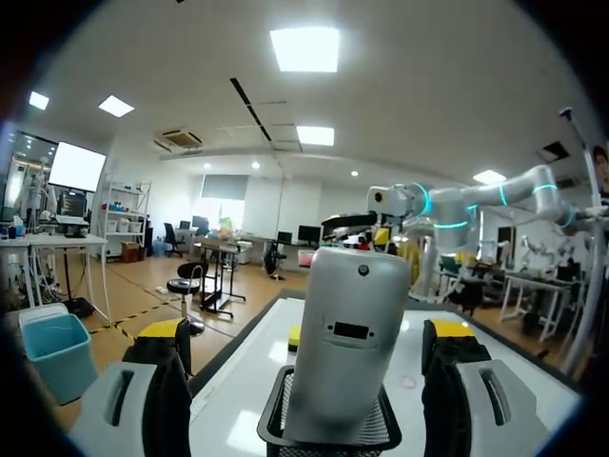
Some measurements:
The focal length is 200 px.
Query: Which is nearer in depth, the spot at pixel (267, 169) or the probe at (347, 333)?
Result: the probe at (347, 333)
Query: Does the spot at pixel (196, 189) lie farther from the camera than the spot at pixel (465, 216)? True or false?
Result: true
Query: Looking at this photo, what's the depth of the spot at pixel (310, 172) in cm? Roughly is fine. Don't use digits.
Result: four hundred seventy-six centimetres
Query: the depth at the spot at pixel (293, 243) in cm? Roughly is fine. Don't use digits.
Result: four hundred sixty-seven centimetres
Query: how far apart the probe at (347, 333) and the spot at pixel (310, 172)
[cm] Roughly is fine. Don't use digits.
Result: four hundred ninety-five centimetres
